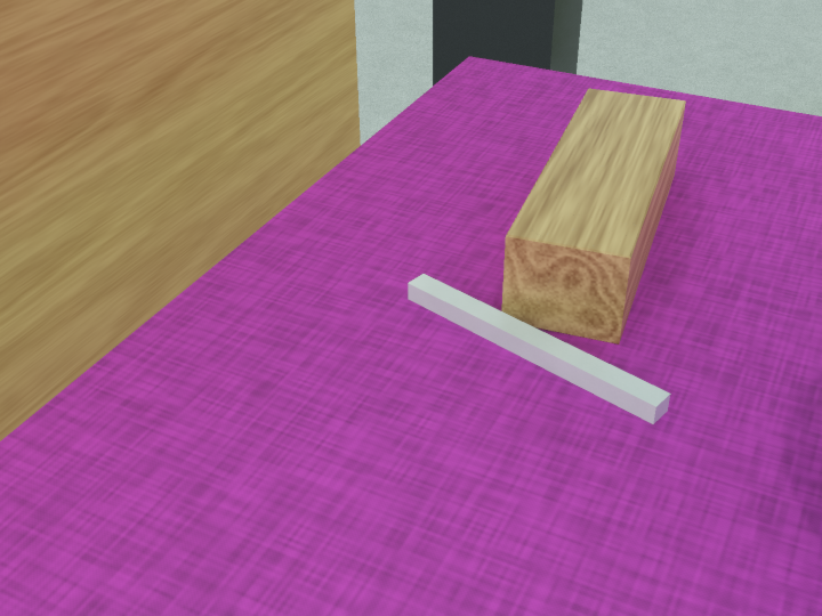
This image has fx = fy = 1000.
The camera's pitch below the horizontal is 35 deg.
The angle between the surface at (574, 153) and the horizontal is 0 deg.
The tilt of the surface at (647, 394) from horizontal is 1 deg.
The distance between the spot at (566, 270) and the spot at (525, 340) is 3.7 centimeters.
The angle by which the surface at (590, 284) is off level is 90 deg.
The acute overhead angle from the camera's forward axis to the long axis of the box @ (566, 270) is 21 deg.
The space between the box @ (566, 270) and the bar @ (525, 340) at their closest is 0.4 centimeters.
